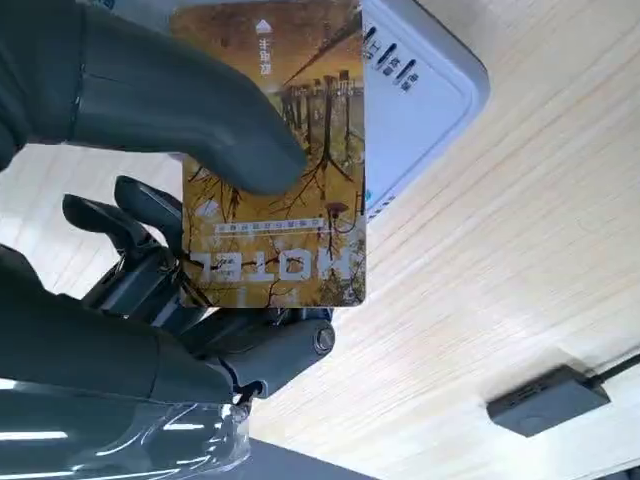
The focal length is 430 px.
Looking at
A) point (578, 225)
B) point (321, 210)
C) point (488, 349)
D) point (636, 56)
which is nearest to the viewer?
point (321, 210)

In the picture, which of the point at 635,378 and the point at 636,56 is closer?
the point at 636,56

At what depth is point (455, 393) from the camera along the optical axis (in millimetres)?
295

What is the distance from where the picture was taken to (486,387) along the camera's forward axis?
0.291 metres

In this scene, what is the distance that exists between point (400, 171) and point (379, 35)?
4.5 centimetres

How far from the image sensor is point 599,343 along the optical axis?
26.5cm

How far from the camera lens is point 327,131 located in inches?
4.63

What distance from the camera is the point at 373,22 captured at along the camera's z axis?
0.118 metres

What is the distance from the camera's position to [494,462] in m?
0.367

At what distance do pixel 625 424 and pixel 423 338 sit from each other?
19.5 centimetres

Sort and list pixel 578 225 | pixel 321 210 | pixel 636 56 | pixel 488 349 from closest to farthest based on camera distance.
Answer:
1. pixel 321 210
2. pixel 636 56
3. pixel 578 225
4. pixel 488 349

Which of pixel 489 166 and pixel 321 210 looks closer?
pixel 321 210

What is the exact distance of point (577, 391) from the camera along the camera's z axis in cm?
28.2

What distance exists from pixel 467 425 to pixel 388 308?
0.494ft

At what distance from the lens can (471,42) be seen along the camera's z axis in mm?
151

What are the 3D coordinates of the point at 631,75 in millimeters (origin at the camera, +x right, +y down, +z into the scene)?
(112, -59, 162)

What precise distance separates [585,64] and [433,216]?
78mm

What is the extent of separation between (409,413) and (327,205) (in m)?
0.240

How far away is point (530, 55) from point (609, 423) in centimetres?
29.8

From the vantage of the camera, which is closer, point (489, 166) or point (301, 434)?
point (489, 166)

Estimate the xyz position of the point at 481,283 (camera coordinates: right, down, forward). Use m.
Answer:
(0.083, 0.022, 0.228)

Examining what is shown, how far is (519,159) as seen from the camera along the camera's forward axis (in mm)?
181

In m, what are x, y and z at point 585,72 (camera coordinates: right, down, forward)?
(0.095, -0.060, 0.160)
